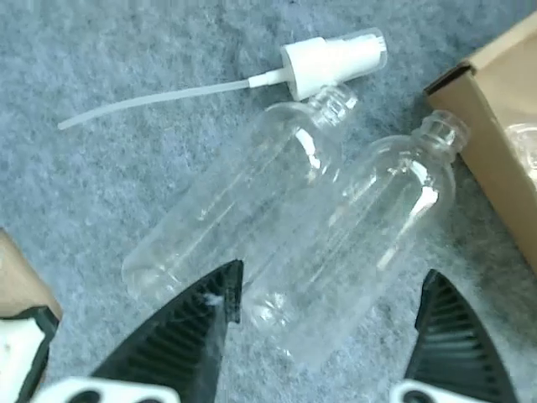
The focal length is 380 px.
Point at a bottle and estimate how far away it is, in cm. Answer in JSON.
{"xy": [306, 306], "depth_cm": 17.5}
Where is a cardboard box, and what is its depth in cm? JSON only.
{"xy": [498, 100], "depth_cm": 17.0}
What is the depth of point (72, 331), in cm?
17.6
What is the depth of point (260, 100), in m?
0.17
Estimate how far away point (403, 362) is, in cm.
17.6
